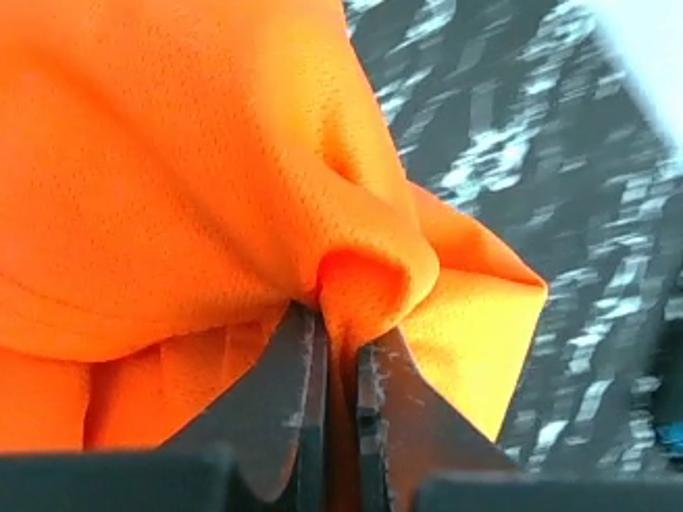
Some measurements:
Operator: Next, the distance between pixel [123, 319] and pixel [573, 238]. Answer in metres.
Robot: Straight line: 0.655 m.
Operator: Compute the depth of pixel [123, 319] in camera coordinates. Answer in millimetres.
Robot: Somewhere near 146 mm.
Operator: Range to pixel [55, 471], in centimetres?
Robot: I'd estimate 3.7 cm.
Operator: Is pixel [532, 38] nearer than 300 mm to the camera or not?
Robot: no
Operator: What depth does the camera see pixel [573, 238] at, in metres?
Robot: Roughly 0.749 m from the viewpoint.
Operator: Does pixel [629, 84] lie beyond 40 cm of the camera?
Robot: yes
